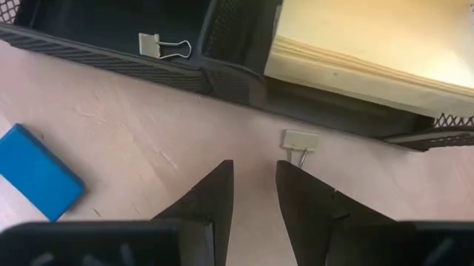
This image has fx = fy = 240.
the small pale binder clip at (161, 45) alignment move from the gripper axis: left: 49 millimetres / up: 54 millimetres
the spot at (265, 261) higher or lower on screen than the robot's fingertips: lower
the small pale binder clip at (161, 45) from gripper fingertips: 80 millimetres
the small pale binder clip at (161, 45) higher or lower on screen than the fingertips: higher
